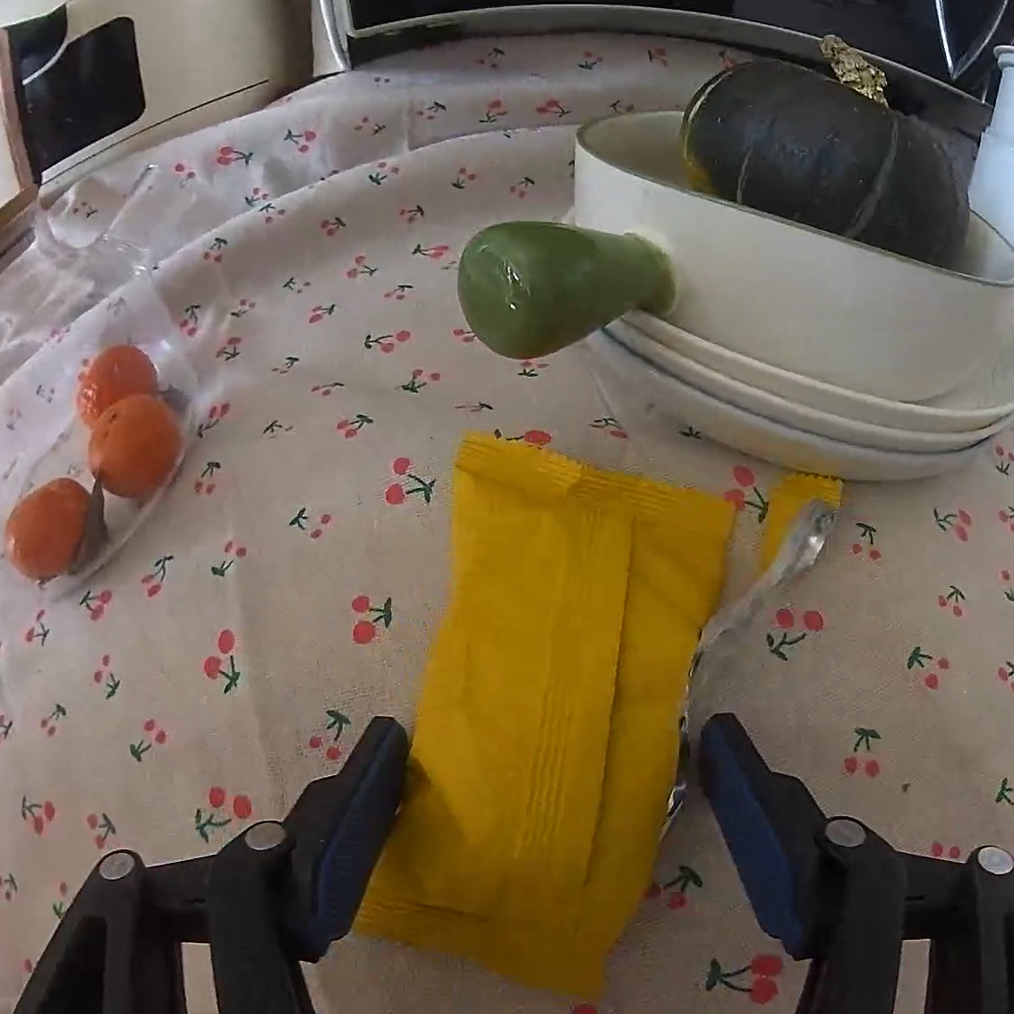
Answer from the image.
Prompt: Cropping away the upper part of the picture bit by bit, which of the yellow snack wrapper or the dark squash is the last to remain?
Response: the yellow snack wrapper

Prompt: With the camera turned upside down around its lens axis, which side of the yellow snack wrapper would the dark squash be on, right or left?
Response: left

Prompt: Reading this photo left to right like a line of text, which comes first, the yellow snack wrapper or the dark squash?
Response: the yellow snack wrapper

